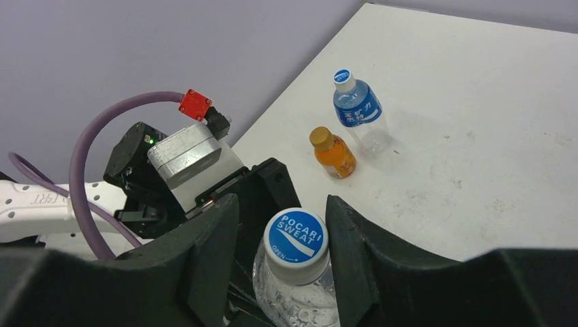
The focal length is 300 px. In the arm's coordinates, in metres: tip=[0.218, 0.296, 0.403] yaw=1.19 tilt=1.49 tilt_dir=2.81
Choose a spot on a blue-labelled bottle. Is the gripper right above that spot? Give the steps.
Blue-labelled bottle: at (356, 102)
Going straight down, the gripper lands at: (415, 308)
Gap right in the picture: about 0.002 m
Gap up in the picture: about 0.278 m
Picture right, in the arm's axes = (cos(yaw), sin(yaw)) = (cos(1.19), sin(1.19)) = (0.372, 0.928)
Picture up, in the arm's axes = (-sin(yaw), cos(yaw)) = (-0.928, 0.372)
Move = gap right * picture right + gap up * picture up = 0.002 * (0.372, 0.928) + 0.278 * (-0.928, 0.372) = (-0.257, 0.105) m
Target = tip + move = (0.218, 0.296) + (-0.257, 0.105) = (-0.039, 0.401) m
Length of the move = sqrt((-0.257)^2 + 0.105^2) = 0.278 m
Lined up (within 0.02 m)? 0.278 >= 0.02, so no
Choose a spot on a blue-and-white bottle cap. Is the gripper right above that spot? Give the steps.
Blue-and-white bottle cap: at (296, 238)
Going straight down, the gripper lands at: (415, 308)
Gap right in the picture: about 0.009 m, ignoring height (the point only appears left of the landing spot because of the viewpoint)
Gap up in the picture: about -0.022 m, ignoring height (the point only appears above the landing spot because of the viewpoint)
Picture right, in the arm's axes = (cos(yaw), sin(yaw)) = (cos(1.19), sin(1.19)) = (0.372, 0.928)
Picture up, in the arm's axes = (-sin(yaw), cos(yaw)) = (-0.928, 0.372)
Move = gap right * picture right + gap up * picture up = 0.009 * (0.372, 0.928) + (-0.022) * (-0.928, 0.372) = (0.024, 0.000) m
Target = tip + move = (0.218, 0.296) + (0.024, 0.000) = (0.242, 0.296) m
Length of the move = sqrt(0.024^2 + 0.000^2) = 0.024 m
Lined up (within 0.02 m)? 0.024 >= 0.02, so no
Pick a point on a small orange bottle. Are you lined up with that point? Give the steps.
Small orange bottle: at (334, 156)
Going straight down, the gripper lands at: (415, 308)
Gap right in the picture: about -0.073 m
Gap up in the picture: about 0.255 m
Picture right, in the arm's axes = (cos(yaw), sin(yaw)) = (cos(1.19), sin(1.19)) = (0.372, 0.928)
Picture up, in the arm's axes = (-sin(yaw), cos(yaw)) = (-0.928, 0.372)
Move = gap right * picture right + gap up * picture up = -0.073 * (0.372, 0.928) + 0.255 * (-0.928, 0.372) = (-0.264, 0.027) m
Target = tip + move = (0.218, 0.296) + (-0.264, 0.027) = (-0.046, 0.323) m
Length of the move = sqrt((-0.264)^2 + 0.027^2) = 0.265 m
Lined up (within 0.02 m)? 0.265 >= 0.02, so no
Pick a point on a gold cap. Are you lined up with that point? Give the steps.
Gold cap: at (320, 136)
Going straight down, the gripper lands at: (415, 308)
Gap right in the picture: about -0.081 m
Gap up in the picture: about 0.275 m
Picture right, in the arm's axes = (cos(yaw), sin(yaw)) = (cos(1.19), sin(1.19)) = (0.372, 0.928)
Picture up, in the arm's axes = (-sin(yaw), cos(yaw)) = (-0.928, 0.372)
Move = gap right * picture right + gap up * picture up = -0.081 * (0.372, 0.928) + 0.275 * (-0.928, 0.372) = (-0.285, 0.027) m
Target = tip + move = (0.218, 0.296) + (-0.285, 0.027) = (-0.067, 0.323) m
Length of the move = sqrt((-0.285)^2 + 0.027^2) = 0.286 m
Lined up (within 0.02 m)? 0.286 >= 0.02, so no
